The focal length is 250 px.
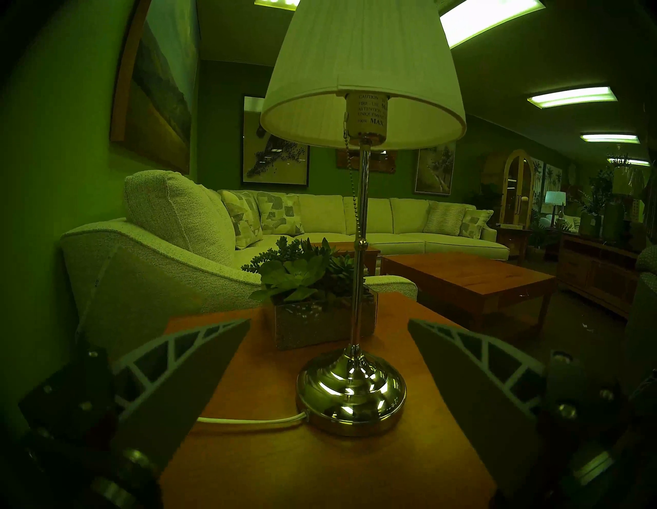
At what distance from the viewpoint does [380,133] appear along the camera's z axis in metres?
0.26

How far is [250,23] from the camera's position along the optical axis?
74.30 inches

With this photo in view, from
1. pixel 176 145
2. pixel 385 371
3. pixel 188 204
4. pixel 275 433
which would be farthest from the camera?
pixel 176 145

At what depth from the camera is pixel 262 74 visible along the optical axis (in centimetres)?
261.5

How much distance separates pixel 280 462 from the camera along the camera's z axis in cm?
22.8

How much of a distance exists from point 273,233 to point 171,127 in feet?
4.18

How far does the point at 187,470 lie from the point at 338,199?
281.3 cm

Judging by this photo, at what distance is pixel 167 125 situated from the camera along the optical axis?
1.21 m

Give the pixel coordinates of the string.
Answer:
(352, 186)

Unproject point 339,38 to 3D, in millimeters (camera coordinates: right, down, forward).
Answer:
(9, -168, 174)

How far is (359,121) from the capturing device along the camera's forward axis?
0.821 feet

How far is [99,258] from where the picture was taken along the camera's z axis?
1.539 ft

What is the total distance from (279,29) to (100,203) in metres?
2.39

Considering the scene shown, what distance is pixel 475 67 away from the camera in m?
2.49

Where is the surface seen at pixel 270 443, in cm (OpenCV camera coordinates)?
(-6.2, 21.0, 25.1)

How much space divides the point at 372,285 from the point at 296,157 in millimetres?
2480

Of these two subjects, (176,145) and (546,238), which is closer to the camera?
(176,145)

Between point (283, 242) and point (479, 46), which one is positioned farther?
point (479, 46)
